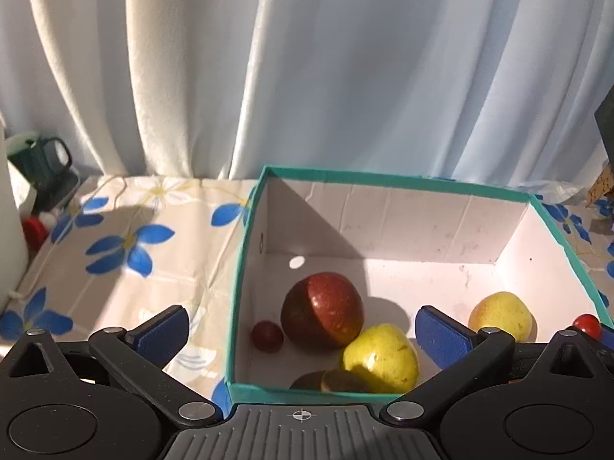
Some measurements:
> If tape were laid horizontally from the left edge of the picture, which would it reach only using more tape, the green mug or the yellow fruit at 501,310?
the yellow fruit
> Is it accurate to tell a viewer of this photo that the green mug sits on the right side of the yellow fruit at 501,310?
no
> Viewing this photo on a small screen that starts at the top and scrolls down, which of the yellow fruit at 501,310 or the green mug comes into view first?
the green mug
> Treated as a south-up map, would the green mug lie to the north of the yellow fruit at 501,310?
no
